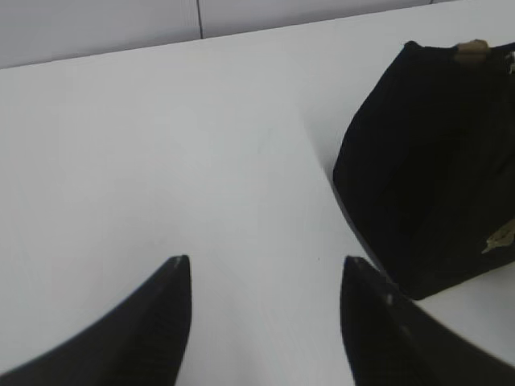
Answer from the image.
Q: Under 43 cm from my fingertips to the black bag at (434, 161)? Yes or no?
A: yes
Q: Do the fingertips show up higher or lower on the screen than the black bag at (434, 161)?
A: lower
